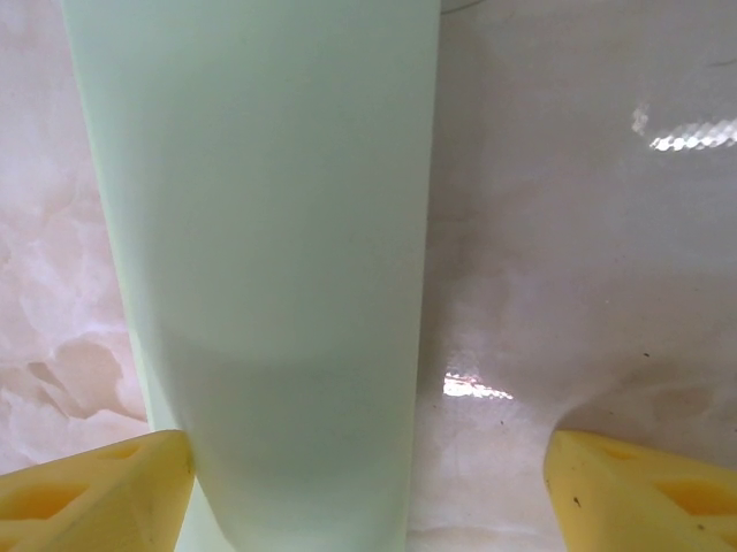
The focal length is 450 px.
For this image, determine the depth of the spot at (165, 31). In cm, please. roughly 7.3 centimetres
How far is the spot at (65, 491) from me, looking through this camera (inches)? roughly 2.8 inches
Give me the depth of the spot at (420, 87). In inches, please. roughly 2.9 inches
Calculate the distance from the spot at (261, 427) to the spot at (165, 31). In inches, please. roughly 2.9 inches
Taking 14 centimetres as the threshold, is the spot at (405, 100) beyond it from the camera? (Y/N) N
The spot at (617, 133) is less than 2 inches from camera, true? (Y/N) N
